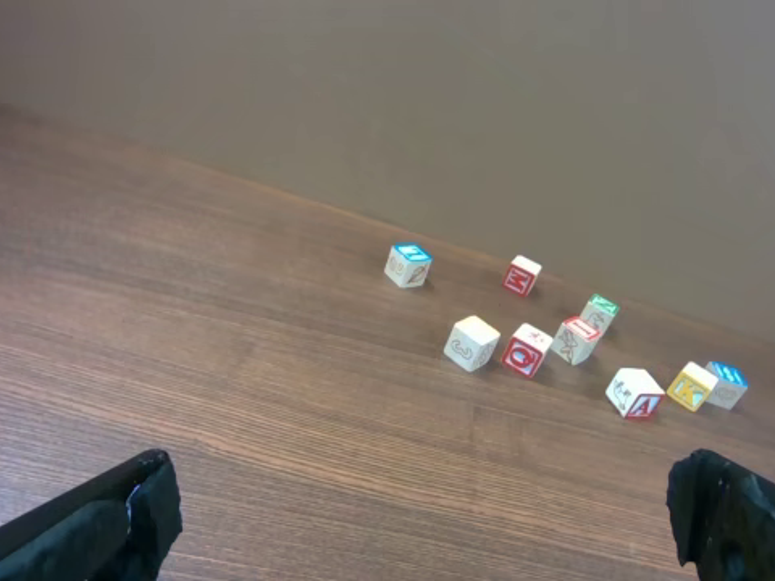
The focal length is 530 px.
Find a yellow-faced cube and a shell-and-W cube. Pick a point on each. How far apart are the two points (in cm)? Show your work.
Yellow-faced cube: pixel (690, 388), depth ≈ 47.8 cm
Shell-and-W cube: pixel (407, 267), depth ≈ 49.6 cm
Offset in the image plane ≈ 28.3 cm
Depth offset = 49.6 - 47.8 = 1.8 cm
Distance = √(offset in the image plane² + depth offset²) = √(28.3² + 1.8²) = 28.4 cm
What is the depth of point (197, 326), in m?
0.365
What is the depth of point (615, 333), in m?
0.571
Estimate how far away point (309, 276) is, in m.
0.469
